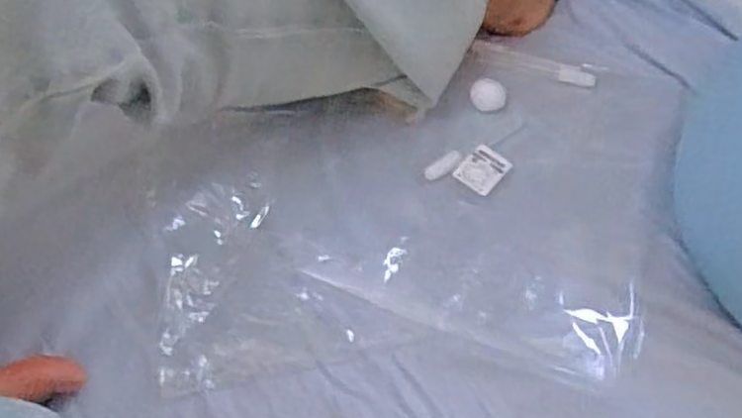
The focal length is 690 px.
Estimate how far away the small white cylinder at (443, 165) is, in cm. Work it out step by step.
Endpoints: (425, 178), (460, 153)
Real size ≈ 3.4 cm
Size in the image = √((460 - 425)² + (178 - 153)²) = 43 px
Distance = focal length × real size / size in the image = 690 × 3.4 / 43 = 54.6 cm
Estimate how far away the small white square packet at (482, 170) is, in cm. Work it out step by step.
Endpoints: (496, 152), (468, 187)
Real size ≈ 3.5 cm
Size in the image = √((496 - 468)² + (187 - 152)²) = 45 px
Distance = focal length × real size / size in the image = 690 × 3.5 / 45 = 53.7 cm
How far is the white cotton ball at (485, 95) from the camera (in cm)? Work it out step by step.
Endpoints: (469, 95), (506, 95)
Real size ≈ 3.1 cm
Size in the image = 506 - 469 = 37 px
Distance = focal length × real size / size in the image = 690 × 3.1 / 37 = 57.8 cm
